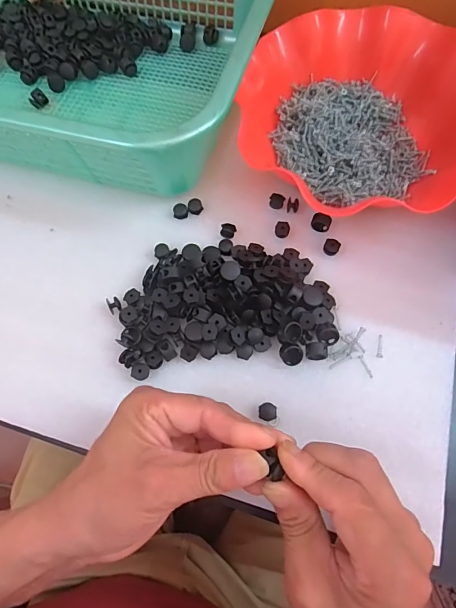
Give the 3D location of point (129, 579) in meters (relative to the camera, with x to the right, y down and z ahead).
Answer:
(-0.088, 0.245, 0.356)

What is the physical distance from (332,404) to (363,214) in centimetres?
17.1

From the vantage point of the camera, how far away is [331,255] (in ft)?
1.158

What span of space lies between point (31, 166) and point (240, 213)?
8.53 inches

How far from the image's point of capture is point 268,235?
36.4 cm

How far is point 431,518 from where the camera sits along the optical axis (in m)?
0.270

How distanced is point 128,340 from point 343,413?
0.176 meters

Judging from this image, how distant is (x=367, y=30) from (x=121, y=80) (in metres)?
0.260

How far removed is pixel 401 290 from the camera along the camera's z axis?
340 mm

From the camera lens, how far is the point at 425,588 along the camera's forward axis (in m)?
0.177

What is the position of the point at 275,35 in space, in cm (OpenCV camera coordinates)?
(4.5, -25.5, 38.1)

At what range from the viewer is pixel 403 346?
12.56 inches

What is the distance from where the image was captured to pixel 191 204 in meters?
0.373

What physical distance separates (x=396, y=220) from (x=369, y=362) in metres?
0.136

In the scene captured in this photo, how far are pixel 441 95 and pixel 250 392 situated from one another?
0.323m

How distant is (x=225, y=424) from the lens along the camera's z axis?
0.222 meters

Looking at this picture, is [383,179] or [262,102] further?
[262,102]

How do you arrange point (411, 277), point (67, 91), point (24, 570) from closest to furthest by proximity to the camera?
point (24, 570) → point (411, 277) → point (67, 91)

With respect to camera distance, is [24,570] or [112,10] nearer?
[24,570]

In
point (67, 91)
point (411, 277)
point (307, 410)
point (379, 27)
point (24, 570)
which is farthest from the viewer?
point (67, 91)

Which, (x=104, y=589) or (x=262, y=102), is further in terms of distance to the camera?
(x=262, y=102)

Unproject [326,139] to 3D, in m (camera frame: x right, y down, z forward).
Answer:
(0.090, -0.151, 0.367)

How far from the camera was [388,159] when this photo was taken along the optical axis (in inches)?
14.42
